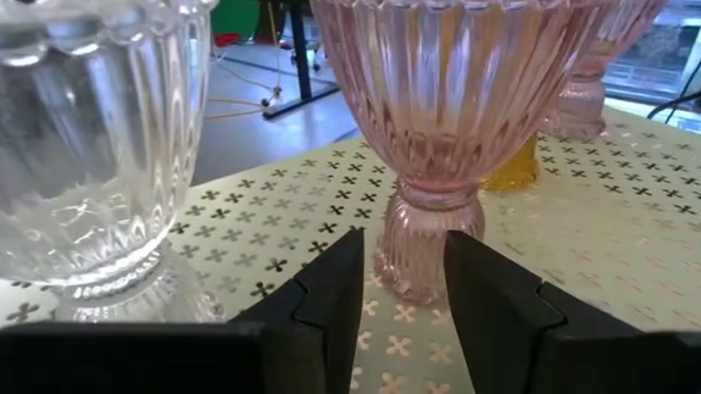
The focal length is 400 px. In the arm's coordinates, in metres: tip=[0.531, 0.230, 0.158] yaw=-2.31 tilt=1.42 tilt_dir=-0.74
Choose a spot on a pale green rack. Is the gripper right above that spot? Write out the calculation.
Pale green rack: at (656, 236)
Spot straight below the gripper: (403, 247)
Offset right in the picture ≈ 0.094 m
Offset up in the picture ≈ 0.026 m
Picture right, in the arm's axes = (cos(yaw), sin(yaw)) = (cos(-2.31), sin(-2.31)) = (-0.674, -0.739)
Picture up, in the arm's axes = (-sin(yaw), cos(yaw)) = (0.739, -0.674)
Move = offset right * picture right + offset up * picture up = 0.094 * (-0.674, -0.739) + 0.026 * (0.739, -0.674) = (-0.044, -0.087) m
Goal = tip + move = (0.531, 0.230) + (-0.044, -0.087) = (0.487, 0.143) m
Distance to move = sqrt((-0.044)^2 + (-0.087)^2) = 0.097 m
Lined up (within 0.02 m)? 0.097 >= 0.02, so no
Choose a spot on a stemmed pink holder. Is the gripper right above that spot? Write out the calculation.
Stemmed pink holder: at (462, 100)
Spot straight below the gripper: (403, 247)
Offset right in the picture ≈ 0.009 m
Offset up in the picture ≈ -0.011 m (as if seen from straight overhead; perspective puts the point's pixel above the landing spot)
Picture right, in the arm's axes = (cos(yaw), sin(yaw)) = (cos(-2.31), sin(-2.31)) = (-0.674, -0.739)
Picture up, in the arm's axes = (-sin(yaw), cos(yaw)) = (0.739, -0.674)
Move = offset right * picture right + offset up * picture up = 0.009 * (-0.674, -0.739) + (-0.011) * (0.739, -0.674) = (-0.014, 0.001) m
Goal = tip + move = (0.531, 0.230) + (-0.014, 0.001) = (0.517, 0.231) m
Distance to move = sqrt((-0.014)^2 + 0.001^2) = 0.014 m
Lined up (within 0.02 m)? 0.014 < 0.02, so yes
